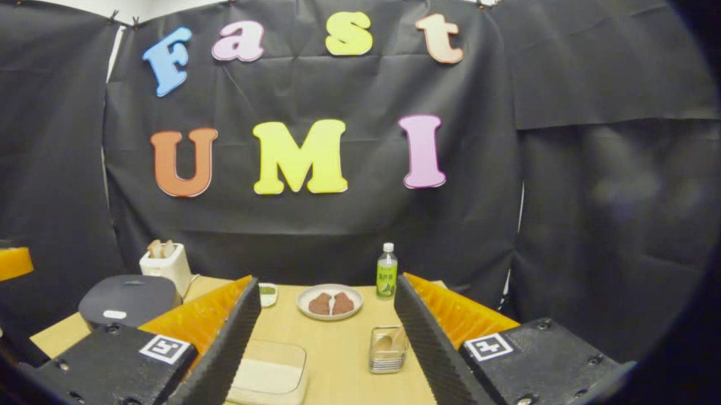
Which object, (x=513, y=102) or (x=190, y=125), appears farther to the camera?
(x=513, y=102)

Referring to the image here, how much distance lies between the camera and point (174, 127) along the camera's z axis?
0.873 m

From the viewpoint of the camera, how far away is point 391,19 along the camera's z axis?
3.168ft

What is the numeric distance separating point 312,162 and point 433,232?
0.587 metres

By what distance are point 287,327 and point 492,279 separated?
95.2 cm

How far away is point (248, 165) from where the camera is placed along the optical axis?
972mm

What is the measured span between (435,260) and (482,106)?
779 millimetres

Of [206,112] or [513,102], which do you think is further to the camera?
[513,102]

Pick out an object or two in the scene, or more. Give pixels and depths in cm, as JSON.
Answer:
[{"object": "chopstick holder", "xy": [387, 351], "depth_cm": 50.0}]

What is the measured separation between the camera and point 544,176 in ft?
3.013

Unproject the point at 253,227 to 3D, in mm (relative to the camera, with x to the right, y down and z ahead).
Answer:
(-414, 120, 995)

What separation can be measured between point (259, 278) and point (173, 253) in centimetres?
38.0

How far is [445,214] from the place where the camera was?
1.080 meters

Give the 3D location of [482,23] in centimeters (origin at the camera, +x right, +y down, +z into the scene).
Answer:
(68.0, -98.4, 98.1)

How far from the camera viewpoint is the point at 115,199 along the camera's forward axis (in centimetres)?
84.0

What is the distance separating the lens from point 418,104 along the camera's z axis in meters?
1.024

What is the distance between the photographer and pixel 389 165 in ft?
3.396
